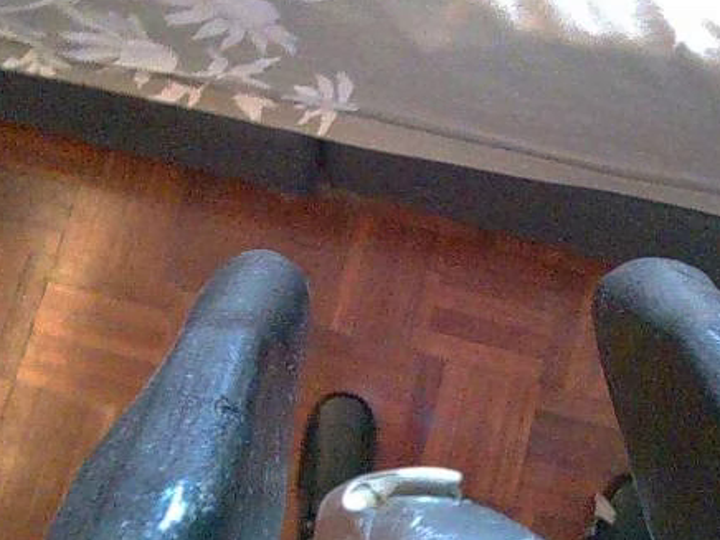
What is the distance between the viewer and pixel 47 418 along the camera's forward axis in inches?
26.18

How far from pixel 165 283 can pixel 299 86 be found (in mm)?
368

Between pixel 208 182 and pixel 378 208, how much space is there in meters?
0.18

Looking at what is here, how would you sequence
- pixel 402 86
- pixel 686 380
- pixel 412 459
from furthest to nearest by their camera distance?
1. pixel 412 459
2. pixel 402 86
3. pixel 686 380

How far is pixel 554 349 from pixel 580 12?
46.8 centimetres

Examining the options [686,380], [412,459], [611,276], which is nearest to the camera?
[686,380]

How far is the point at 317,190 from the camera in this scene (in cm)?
67.9

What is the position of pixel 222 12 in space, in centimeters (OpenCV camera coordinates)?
(-6.7, -12.6, 32.3)

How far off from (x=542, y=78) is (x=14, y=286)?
58.5cm

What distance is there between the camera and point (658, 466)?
80mm

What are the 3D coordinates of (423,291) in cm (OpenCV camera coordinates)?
(6.6, 2.2, 68.2)

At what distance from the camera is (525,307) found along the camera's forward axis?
26.87 inches

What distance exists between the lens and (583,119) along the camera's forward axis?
31.9 cm

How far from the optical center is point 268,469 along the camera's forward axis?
2.91 inches

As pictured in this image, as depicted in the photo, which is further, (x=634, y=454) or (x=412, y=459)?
(x=412, y=459)

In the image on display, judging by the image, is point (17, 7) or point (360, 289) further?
point (360, 289)

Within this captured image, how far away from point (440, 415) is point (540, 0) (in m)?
0.48

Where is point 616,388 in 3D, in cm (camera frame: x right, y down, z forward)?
(3.7, 1.7, 9.2)

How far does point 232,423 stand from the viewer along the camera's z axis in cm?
6.3

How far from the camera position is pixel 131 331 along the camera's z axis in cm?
67.4

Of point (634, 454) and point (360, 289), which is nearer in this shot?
point (634, 454)

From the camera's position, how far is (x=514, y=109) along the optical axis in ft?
1.08

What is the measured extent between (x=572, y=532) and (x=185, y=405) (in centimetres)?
68.7
